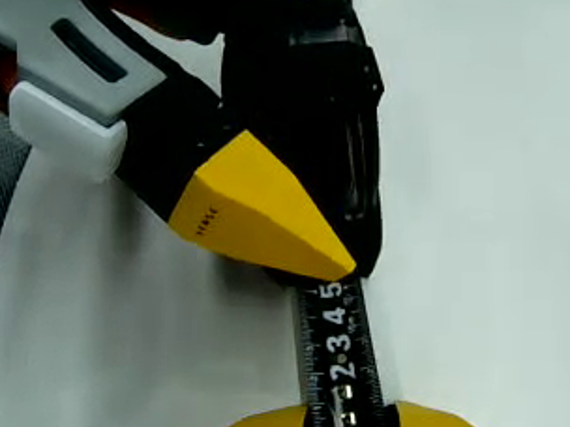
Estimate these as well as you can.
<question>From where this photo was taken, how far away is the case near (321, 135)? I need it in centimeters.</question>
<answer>10.9 cm</answer>
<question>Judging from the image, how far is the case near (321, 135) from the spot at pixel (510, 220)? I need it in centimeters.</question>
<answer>9.7 cm</answer>
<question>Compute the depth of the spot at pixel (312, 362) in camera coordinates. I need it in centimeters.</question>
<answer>11.7 cm</answer>
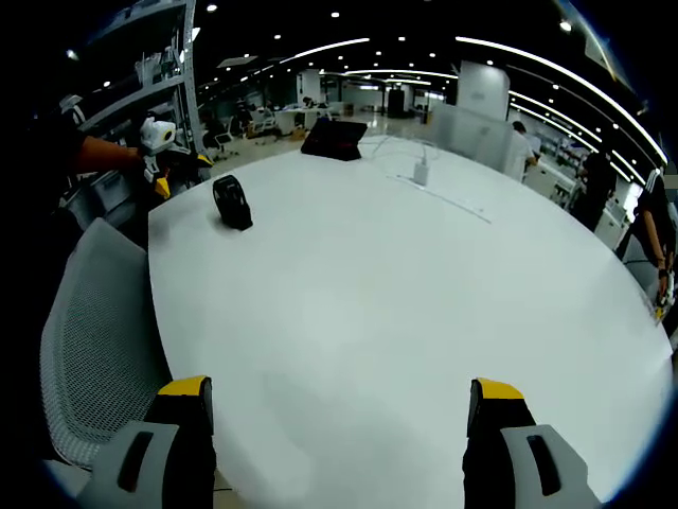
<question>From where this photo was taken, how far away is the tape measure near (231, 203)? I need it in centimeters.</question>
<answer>34.3 cm</answer>
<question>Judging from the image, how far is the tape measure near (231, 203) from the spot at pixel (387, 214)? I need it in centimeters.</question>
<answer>27.5 cm</answer>
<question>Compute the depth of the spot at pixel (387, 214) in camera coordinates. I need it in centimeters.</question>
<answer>38.5 cm</answer>
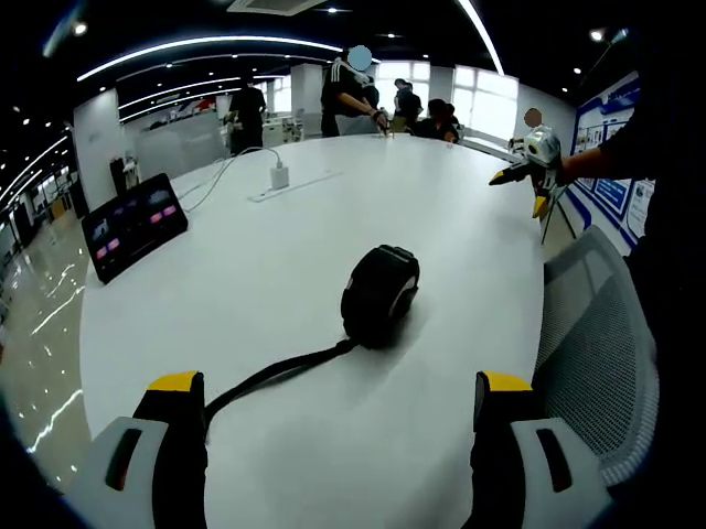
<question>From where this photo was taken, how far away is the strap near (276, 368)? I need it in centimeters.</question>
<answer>18.2 cm</answer>
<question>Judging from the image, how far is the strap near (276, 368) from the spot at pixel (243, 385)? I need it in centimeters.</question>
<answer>3.6 cm</answer>
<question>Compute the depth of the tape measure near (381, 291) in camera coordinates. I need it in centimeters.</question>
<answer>18.4 cm</answer>
